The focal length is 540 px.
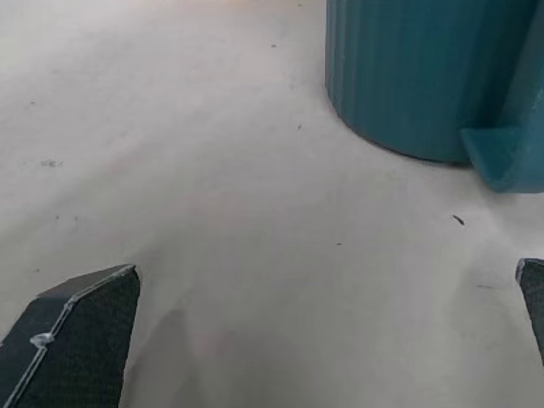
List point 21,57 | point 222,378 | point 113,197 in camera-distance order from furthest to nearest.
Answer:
point 21,57 > point 113,197 > point 222,378

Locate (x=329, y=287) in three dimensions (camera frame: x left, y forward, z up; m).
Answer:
(-0.012, 0.115, -0.018)

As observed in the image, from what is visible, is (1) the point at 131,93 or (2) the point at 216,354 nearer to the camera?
(2) the point at 216,354

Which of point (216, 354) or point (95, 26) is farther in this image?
point (95, 26)

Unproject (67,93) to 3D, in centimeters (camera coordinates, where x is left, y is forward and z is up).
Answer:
(6.6, 17.3, 3.6)

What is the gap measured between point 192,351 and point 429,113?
0.079m

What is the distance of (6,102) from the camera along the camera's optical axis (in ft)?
0.559

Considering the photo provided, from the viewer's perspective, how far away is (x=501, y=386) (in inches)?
3.80

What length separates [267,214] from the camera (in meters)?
0.131

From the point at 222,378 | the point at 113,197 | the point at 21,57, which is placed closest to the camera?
the point at 222,378

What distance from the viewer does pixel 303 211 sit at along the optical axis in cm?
13.2

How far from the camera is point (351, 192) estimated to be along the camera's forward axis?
0.135 meters

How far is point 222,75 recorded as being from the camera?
0.580 ft

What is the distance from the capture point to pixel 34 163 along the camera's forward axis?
0.149m

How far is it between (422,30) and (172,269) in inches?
2.98

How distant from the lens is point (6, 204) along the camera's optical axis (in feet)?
0.450

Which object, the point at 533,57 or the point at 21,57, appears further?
the point at 21,57

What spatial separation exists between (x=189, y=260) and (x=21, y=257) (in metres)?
0.040

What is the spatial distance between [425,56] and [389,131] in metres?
0.026

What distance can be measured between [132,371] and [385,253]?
0.195 feet

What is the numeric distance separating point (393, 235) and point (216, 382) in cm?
5.3

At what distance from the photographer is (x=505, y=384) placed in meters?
0.097

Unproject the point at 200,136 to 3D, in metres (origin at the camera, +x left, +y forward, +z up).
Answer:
(0.020, 0.154, 0.019)
